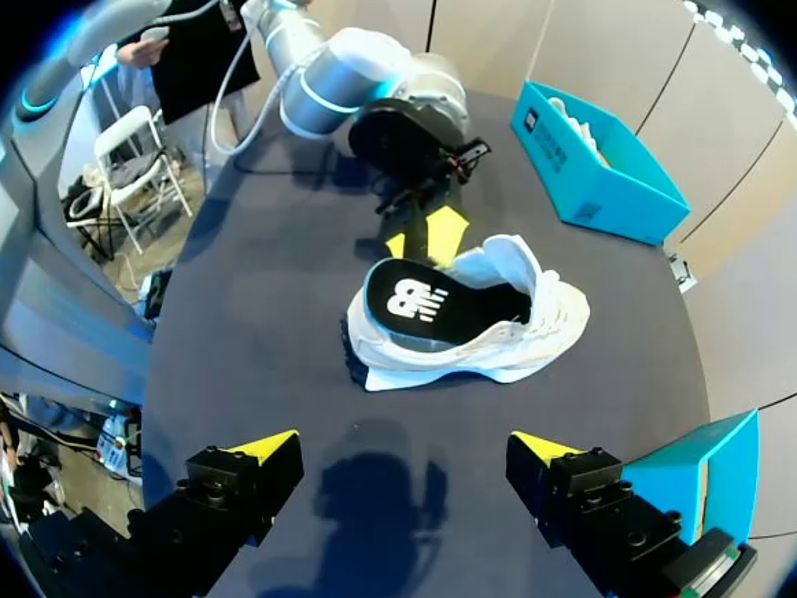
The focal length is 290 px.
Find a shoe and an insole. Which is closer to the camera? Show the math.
Shoe: at (498, 296), depth ≈ 24.8 cm
Insole: at (412, 299), depth ≈ 19.9 cm
Comparison: 19.9 < 24.8
Closer to the camera: insole
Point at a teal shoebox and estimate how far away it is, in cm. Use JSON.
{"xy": [628, 199], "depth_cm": 34.9}
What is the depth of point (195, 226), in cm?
37.1
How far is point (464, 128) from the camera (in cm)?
27.0
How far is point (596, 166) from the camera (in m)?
0.312
